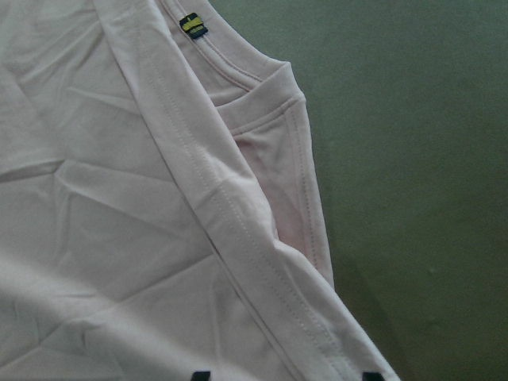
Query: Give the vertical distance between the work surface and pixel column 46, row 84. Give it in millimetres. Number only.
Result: 0
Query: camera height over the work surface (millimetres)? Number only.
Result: 187
